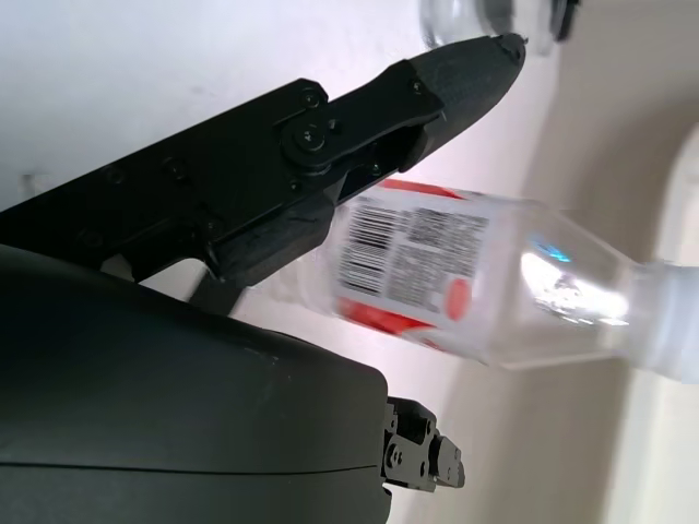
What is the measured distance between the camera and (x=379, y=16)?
257 millimetres

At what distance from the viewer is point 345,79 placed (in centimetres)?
24.1

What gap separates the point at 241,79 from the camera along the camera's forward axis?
17.8 cm

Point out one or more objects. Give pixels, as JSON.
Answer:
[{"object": "bottle", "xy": [460, 277]}]

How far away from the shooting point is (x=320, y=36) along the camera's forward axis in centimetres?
21.5

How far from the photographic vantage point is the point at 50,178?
4.87 inches

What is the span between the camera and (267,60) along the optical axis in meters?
0.187

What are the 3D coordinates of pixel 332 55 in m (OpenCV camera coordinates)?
(-0.014, -0.110, 0.226)

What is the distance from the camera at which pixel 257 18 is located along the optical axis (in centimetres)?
17.7

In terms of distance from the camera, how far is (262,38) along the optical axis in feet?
0.598
